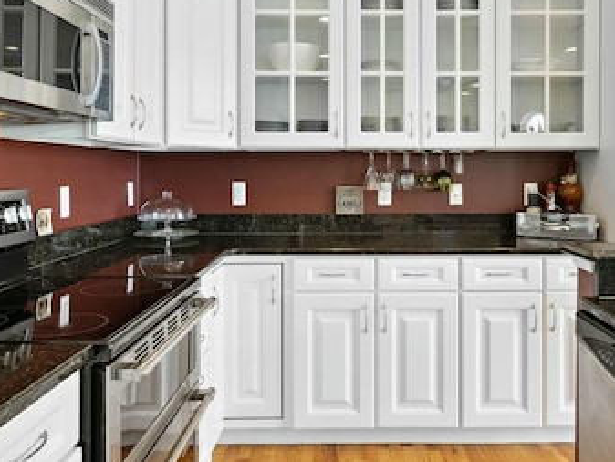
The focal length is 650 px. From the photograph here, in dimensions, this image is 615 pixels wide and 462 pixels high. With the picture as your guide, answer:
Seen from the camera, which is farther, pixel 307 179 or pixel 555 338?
pixel 307 179

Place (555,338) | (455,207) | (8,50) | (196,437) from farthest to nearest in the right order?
(455,207) > (555,338) > (196,437) > (8,50)

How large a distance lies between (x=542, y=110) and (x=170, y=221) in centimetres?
194

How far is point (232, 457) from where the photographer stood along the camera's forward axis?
293cm

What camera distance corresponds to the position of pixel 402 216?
3.46 m

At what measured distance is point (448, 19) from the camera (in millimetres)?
3106

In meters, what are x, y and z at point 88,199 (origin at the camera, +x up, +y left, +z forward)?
(0.14, 0.92, 2.82)

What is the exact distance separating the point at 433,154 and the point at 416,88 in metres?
0.44

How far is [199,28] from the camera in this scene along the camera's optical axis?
2.98 meters

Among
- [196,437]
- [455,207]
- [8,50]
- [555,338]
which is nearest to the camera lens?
[8,50]

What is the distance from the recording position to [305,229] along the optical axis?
350 centimetres

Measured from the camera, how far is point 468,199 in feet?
11.3

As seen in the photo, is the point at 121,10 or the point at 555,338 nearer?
the point at 121,10

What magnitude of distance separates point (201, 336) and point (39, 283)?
0.63m

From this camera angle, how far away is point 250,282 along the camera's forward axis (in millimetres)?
2947

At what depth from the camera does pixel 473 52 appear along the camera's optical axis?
312 centimetres

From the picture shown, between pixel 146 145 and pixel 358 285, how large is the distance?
1092 mm

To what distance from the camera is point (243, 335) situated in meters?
2.97

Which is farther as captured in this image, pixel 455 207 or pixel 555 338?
pixel 455 207

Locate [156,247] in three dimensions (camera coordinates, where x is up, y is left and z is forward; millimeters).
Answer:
(-66, 669, 2960)

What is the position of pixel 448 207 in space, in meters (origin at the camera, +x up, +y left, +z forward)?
(0.13, -0.76, 3.46)

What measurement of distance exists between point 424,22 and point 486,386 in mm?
1722

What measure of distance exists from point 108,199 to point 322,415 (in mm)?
1372
